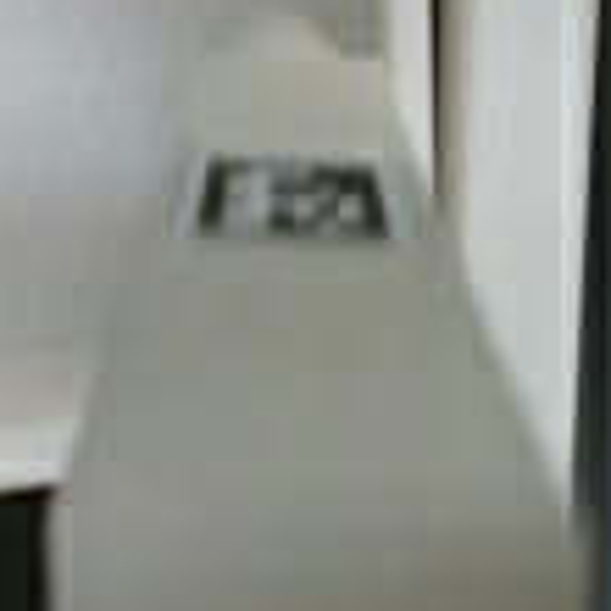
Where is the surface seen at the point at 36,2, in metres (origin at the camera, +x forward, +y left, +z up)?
(0.168, 0.052, 0.033)

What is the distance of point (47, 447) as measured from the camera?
0.522 feet

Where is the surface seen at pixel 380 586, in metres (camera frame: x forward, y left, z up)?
(0.060, -0.005, -0.011)

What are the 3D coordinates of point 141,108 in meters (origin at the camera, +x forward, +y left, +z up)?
(0.173, 0.033, 0.022)

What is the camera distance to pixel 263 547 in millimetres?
59

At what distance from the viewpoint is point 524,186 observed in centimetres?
15.0

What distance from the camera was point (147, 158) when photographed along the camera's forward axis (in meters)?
0.17

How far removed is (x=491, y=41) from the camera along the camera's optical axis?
14.6 cm

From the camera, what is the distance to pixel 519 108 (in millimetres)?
148

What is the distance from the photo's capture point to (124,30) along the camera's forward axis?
17.0 cm

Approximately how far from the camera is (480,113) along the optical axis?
14.8 centimetres

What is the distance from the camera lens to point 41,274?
6.99 inches
